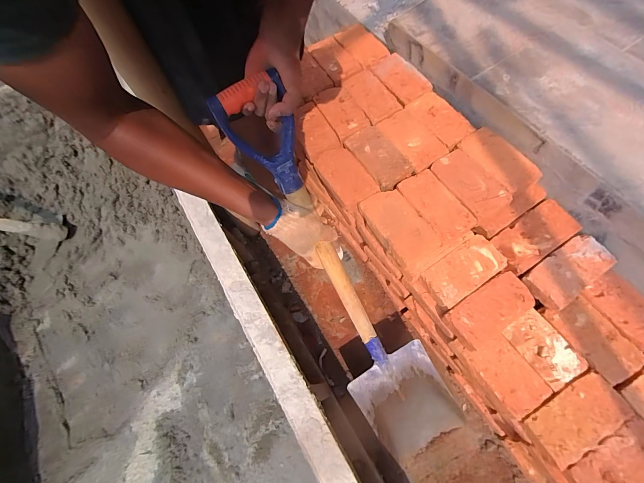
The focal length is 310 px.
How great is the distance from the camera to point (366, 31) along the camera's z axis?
1001mm

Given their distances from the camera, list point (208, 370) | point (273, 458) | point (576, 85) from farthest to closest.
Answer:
point (208, 370) → point (273, 458) → point (576, 85)

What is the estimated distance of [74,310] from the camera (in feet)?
3.810

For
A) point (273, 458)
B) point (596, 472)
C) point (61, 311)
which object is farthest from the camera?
point (61, 311)

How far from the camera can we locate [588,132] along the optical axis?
27.54 inches

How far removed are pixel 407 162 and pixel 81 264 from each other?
125.7 centimetres

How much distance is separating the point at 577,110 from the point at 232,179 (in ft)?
2.609

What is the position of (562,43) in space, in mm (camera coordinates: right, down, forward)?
(608, -502, 788)

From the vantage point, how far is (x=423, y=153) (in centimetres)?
83.0

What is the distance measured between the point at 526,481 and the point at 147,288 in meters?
1.316

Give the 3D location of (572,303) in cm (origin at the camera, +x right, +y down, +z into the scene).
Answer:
(58.4, 14.4, 72.4)

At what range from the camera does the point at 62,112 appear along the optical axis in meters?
0.349

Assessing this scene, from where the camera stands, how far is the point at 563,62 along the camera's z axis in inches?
30.05

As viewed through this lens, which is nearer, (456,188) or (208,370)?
(456,188)

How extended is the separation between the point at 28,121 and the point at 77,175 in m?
0.274

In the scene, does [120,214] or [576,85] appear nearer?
[576,85]

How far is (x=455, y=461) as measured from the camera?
839mm

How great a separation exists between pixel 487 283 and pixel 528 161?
320 mm

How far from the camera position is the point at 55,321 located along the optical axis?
114.2 centimetres

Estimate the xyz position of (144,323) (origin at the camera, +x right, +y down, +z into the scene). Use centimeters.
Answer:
(-64.3, 29.7, 112.7)

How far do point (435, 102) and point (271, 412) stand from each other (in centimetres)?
102.2

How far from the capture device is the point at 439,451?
85.2 centimetres

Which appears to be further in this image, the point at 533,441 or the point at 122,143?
the point at 533,441
